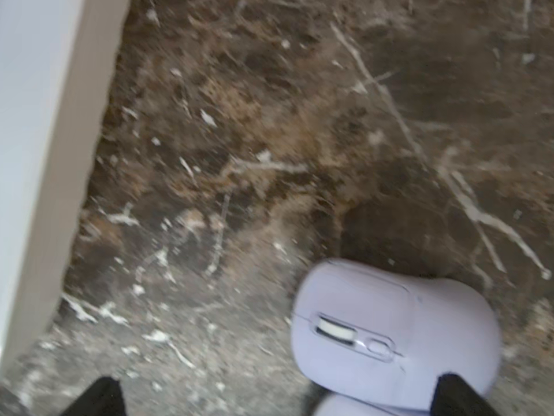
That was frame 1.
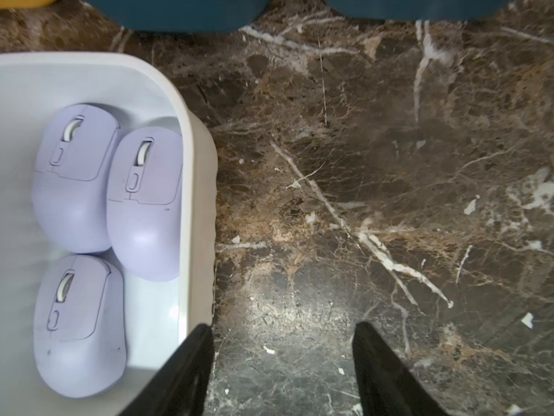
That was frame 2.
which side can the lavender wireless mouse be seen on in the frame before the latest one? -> right
